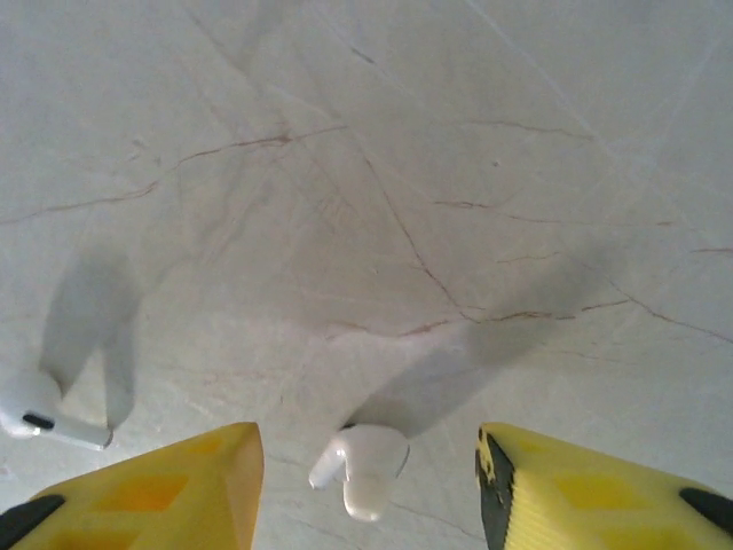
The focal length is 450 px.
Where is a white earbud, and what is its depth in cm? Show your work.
Position in the image: (368, 453)
Opposite edges: (344, 496), (388, 427)
Span in the image = √((388 - 344)² + (496 - 427)²) = 82 px
Actual span ≈ 2.1 cm
Depth = focal length · actual span / span in the image = 450 · 2.1 / 82 = 11.5 cm
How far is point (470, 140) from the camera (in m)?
0.090
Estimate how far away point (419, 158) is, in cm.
9.3
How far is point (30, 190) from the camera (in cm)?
11.2
